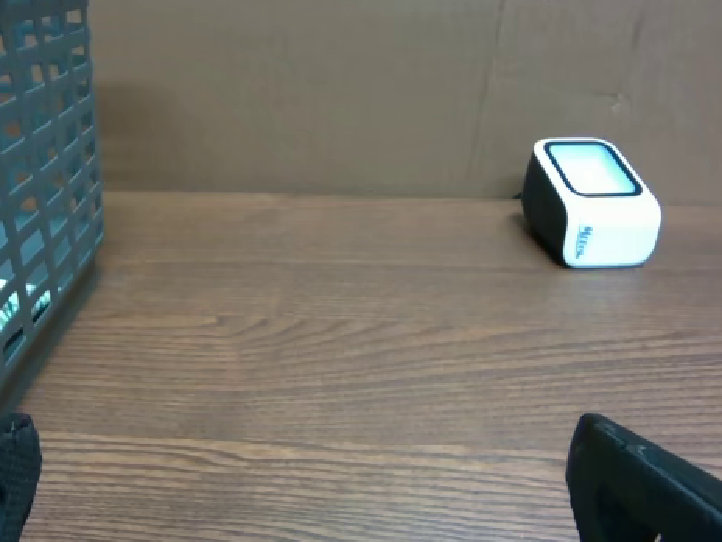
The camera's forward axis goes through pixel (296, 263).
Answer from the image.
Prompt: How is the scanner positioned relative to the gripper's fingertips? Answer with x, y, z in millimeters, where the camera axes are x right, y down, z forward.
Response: (264, -87, 353)

